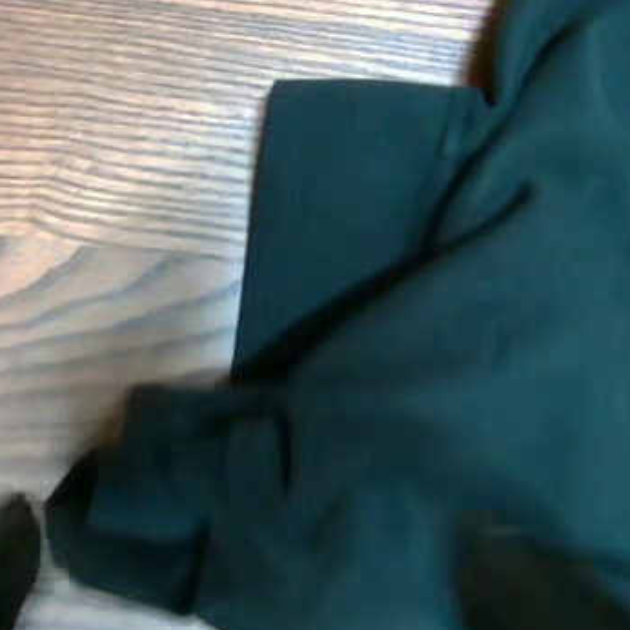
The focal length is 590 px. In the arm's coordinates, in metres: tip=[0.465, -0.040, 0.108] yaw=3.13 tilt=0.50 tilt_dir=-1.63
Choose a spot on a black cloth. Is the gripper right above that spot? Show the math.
Black cloth: pixel (162, 514)
Spot straight below the gripper: (234, 426)
Offset right in the picture ~ -0.025 m
Offset up in the picture ~ -0.030 m
Picture right, in the arm's axes = (cos(yaw), sin(yaw)) = (cos(3.13), sin(3.13)) = (-1.000, 0.012)
Picture up, in the arm's axes = (-sin(yaw), cos(yaw)) = (-0.012, -1.000)
Move = offset right * picture right + offset up * picture up = -0.025 * (-1.000, 0.012) + (-0.030) * (-0.012, -1.000) = (0.025, 0.030) m
Target = tip + move = (0.465, -0.040) + (0.025, 0.030) = (0.490, -0.010) m
Distance to move = sqrt(0.025**2 + 0.030**2) = 0.039 m
Lined up (within 0.02 m)? 0.039 >= 0.02, so no
